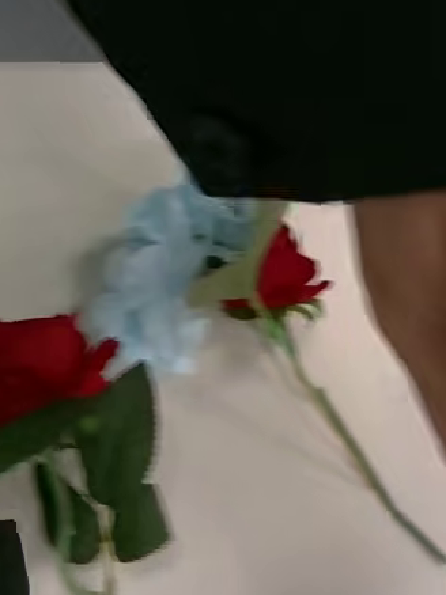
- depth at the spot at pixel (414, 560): 0.412 meters
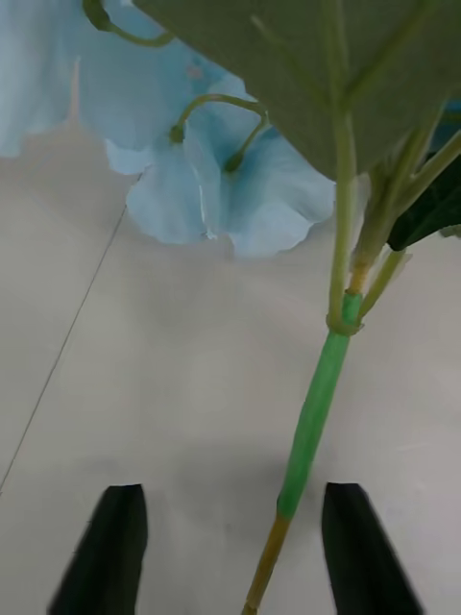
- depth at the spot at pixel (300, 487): 0.108 meters
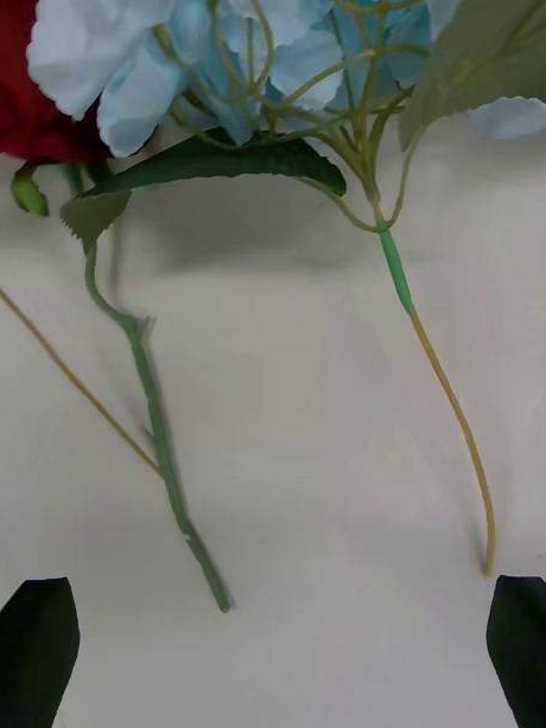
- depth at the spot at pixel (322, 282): 0.202 meters
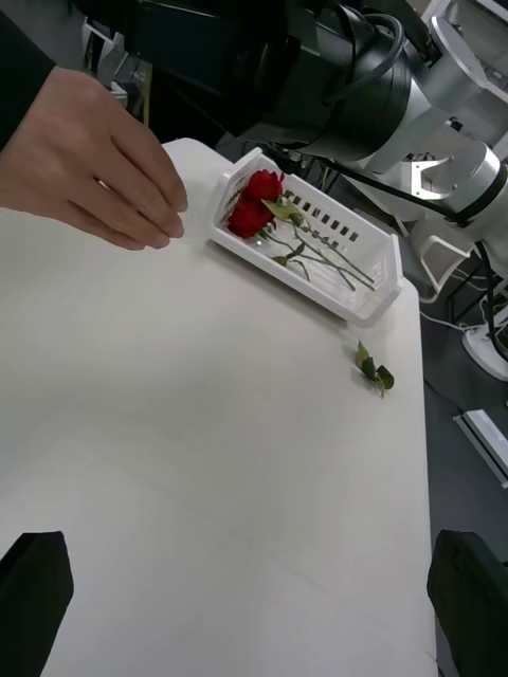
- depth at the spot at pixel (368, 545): 0.465 meters
